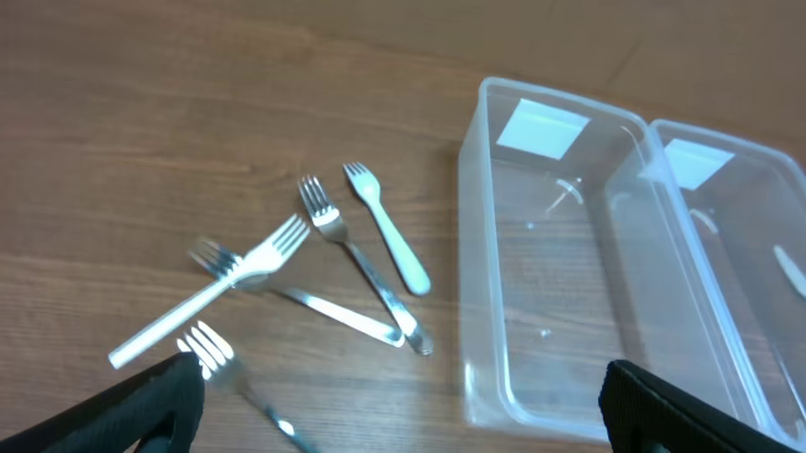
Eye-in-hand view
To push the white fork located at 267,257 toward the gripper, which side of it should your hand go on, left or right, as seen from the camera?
left

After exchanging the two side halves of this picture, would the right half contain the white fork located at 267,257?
yes

